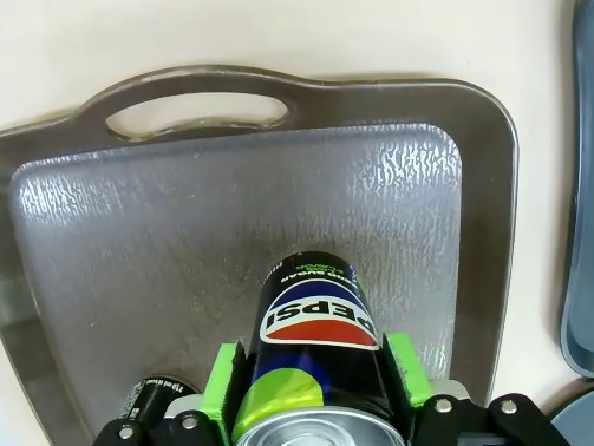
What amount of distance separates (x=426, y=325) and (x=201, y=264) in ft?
0.412

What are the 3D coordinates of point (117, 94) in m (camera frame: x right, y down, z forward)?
(-0.075, -0.054, 0.164)

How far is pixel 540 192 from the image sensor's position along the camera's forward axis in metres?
0.203

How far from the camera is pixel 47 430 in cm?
23.5

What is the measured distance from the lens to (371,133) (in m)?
0.195

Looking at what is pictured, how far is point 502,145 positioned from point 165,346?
0.206 metres

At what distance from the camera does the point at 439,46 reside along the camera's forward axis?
0.184 meters

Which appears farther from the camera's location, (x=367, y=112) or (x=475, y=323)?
(x=475, y=323)

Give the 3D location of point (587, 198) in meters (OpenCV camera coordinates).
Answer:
(0.162, -0.014, 0.200)

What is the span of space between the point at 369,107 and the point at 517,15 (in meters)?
0.095

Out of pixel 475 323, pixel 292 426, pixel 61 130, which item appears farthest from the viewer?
pixel 475 323

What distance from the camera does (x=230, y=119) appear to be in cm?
19.4

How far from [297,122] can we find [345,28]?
0.050 metres

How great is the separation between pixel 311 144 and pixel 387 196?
0.045 meters

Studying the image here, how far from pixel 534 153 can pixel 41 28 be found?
0.269 meters

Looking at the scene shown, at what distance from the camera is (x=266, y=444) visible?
10.0cm

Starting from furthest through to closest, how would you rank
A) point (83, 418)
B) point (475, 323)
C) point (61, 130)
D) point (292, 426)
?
point (83, 418)
point (475, 323)
point (61, 130)
point (292, 426)

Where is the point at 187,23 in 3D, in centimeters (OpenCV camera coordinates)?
(-5.3, -9.5, 18.5)

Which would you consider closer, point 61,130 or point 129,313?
point 61,130

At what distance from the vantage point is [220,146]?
0.199 metres

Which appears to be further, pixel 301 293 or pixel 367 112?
pixel 367 112

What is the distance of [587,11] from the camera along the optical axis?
17.0cm

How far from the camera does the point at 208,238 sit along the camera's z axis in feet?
0.696
